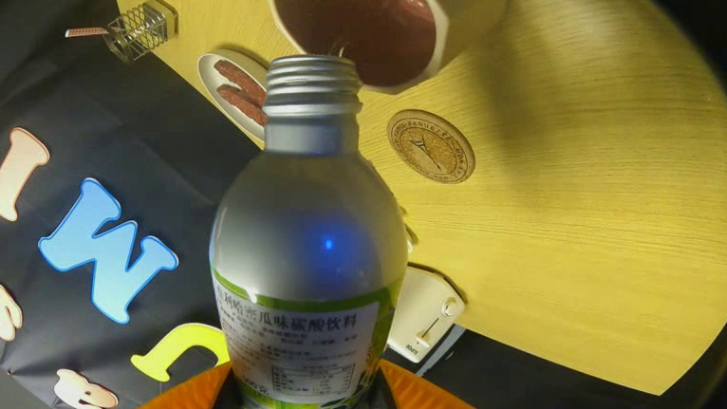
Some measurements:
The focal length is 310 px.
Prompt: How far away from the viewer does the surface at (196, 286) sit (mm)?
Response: The depth is 656mm.

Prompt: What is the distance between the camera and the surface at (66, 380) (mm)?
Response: I'd estimate 474mm.

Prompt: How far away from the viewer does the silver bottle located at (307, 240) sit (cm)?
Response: Its depth is about 7.2cm.

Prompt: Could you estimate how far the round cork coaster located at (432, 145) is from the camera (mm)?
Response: 300mm or so.

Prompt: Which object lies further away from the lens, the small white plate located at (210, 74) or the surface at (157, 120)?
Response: The surface at (157, 120) is further away.

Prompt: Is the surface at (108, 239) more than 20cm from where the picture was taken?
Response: Yes

